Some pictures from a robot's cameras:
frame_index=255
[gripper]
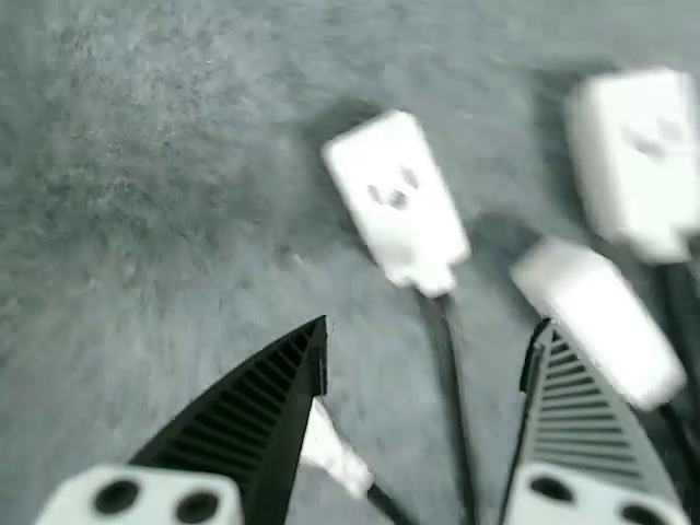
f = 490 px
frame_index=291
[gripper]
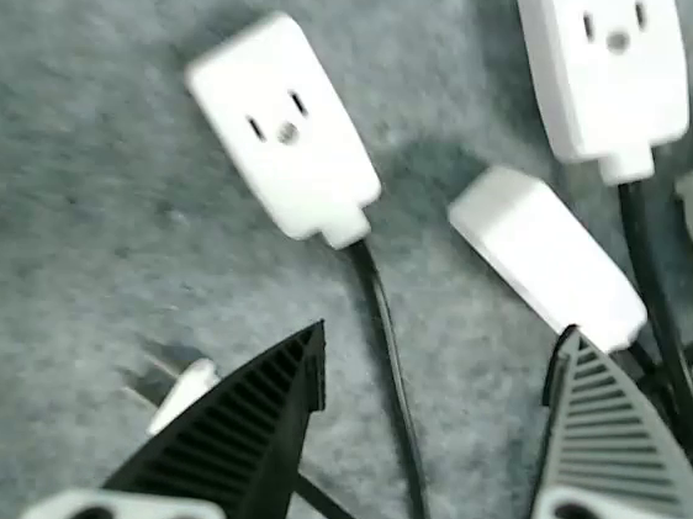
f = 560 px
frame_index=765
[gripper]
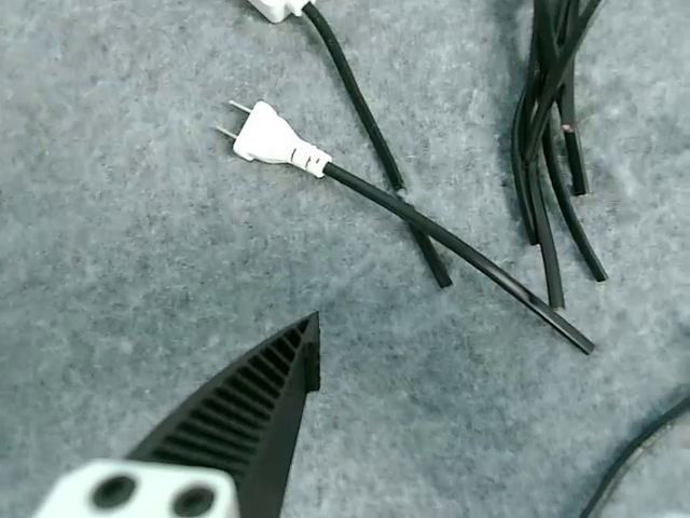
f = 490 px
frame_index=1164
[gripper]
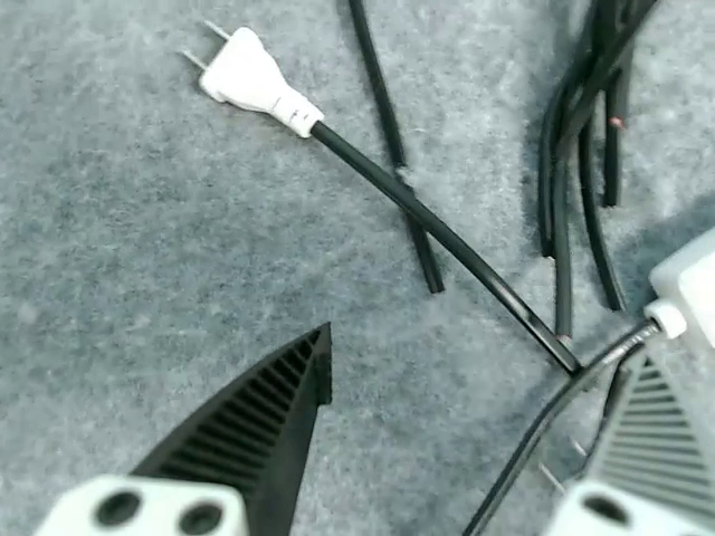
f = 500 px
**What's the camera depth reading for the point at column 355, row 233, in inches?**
6.7 inches

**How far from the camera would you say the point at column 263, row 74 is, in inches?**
6.4 inches

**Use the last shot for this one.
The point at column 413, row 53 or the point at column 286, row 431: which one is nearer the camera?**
The point at column 286, row 431

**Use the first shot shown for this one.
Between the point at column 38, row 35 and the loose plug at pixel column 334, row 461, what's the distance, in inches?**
7.1 inches

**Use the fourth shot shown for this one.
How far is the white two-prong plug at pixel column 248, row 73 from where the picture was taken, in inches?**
6.4 inches

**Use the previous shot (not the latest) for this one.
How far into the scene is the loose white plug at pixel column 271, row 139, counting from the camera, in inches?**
7.8 inches

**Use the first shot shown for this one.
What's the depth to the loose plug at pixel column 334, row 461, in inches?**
6.6 inches

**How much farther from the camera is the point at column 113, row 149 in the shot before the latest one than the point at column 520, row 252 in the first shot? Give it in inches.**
1.9 inches

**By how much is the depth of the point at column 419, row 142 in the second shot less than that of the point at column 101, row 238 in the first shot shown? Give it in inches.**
1.0 inches

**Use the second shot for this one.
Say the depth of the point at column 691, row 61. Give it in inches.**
5.7 inches

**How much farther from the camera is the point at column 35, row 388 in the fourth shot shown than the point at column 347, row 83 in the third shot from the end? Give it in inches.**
0.9 inches

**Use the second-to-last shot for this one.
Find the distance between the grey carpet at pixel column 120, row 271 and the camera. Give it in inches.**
8.5 inches

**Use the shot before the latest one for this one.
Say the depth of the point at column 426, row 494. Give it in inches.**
7.5 inches

